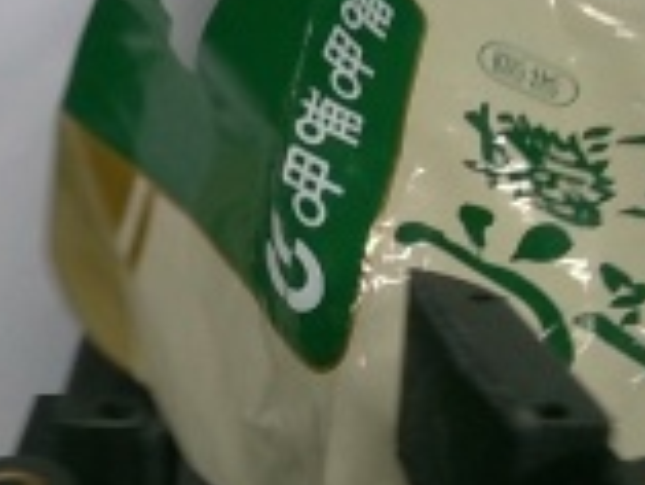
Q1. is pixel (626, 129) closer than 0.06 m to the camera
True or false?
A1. False

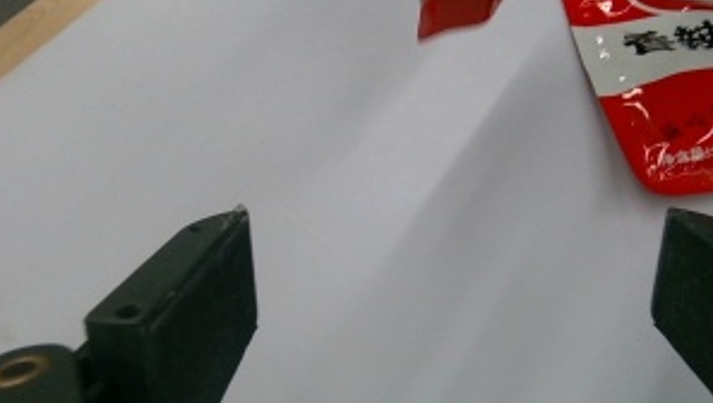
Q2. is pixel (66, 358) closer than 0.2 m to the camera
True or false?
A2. True

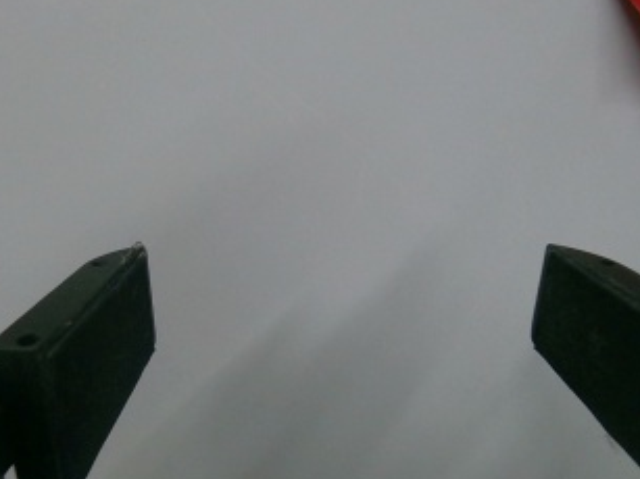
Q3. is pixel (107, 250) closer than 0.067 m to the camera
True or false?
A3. False

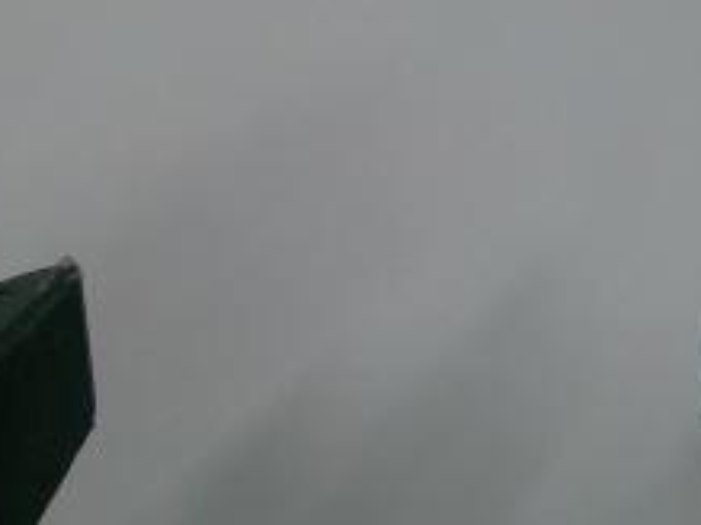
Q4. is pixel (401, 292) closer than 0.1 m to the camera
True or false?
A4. False

